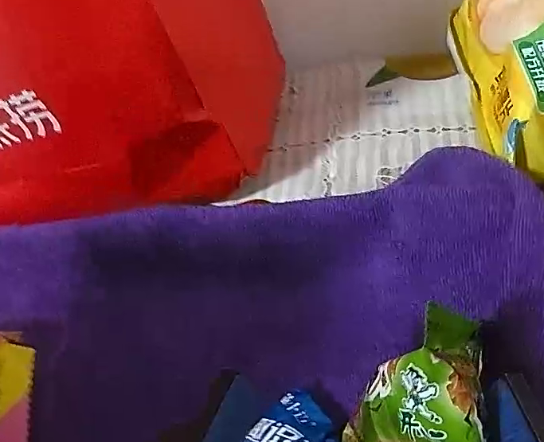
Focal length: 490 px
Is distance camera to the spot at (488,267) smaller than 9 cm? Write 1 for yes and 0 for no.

0

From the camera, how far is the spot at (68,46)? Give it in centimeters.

16.7 cm.

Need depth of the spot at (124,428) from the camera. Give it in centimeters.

19.0 cm.

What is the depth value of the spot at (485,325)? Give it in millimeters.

139 mm.

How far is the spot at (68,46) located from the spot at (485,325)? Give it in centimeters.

17.7 cm.

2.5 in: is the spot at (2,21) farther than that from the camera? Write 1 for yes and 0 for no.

1

